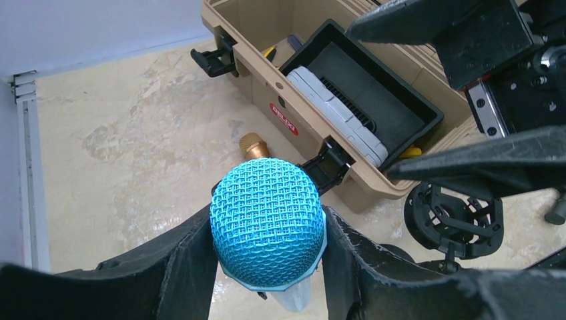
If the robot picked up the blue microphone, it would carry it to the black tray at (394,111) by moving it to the right in the frame.
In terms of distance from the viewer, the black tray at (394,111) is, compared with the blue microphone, farther.
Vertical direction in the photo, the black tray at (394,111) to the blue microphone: down.
